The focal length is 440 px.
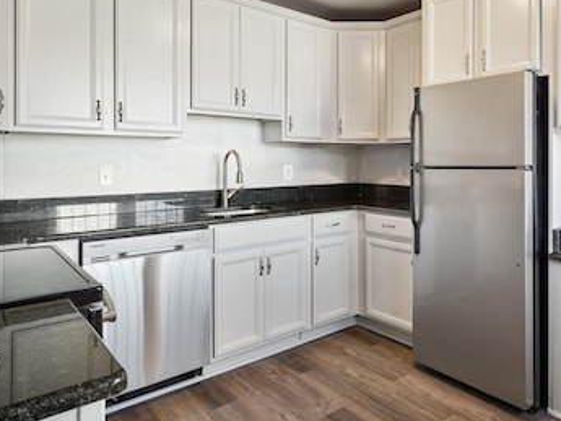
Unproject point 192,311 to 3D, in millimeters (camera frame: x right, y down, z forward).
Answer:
(-455, 538, 2643)

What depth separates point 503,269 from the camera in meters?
2.11

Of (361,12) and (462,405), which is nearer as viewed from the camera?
(462,405)

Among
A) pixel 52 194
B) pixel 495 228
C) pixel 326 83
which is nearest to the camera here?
pixel 495 228

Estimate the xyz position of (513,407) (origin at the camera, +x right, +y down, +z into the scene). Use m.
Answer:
(1.20, 1.00, 2.22)

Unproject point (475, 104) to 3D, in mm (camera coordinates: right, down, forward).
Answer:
(1031, -556, 2144)

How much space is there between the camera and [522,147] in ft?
6.43

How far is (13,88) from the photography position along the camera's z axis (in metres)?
2.34

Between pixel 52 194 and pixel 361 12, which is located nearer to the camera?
pixel 52 194

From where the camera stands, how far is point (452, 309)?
7.89 ft

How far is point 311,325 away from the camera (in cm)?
314

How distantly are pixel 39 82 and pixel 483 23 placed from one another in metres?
2.35

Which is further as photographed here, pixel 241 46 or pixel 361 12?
pixel 361 12

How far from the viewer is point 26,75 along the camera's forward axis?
2.36 meters

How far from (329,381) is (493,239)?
1.25 metres

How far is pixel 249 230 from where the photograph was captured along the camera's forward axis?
2800 mm

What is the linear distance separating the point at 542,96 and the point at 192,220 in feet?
6.68

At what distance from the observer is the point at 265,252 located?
9.46 ft

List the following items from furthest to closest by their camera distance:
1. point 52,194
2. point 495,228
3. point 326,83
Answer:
point 326,83
point 52,194
point 495,228

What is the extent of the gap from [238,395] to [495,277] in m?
1.52

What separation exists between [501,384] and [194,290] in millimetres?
1699

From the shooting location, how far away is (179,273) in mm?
2568

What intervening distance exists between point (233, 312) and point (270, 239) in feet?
1.57
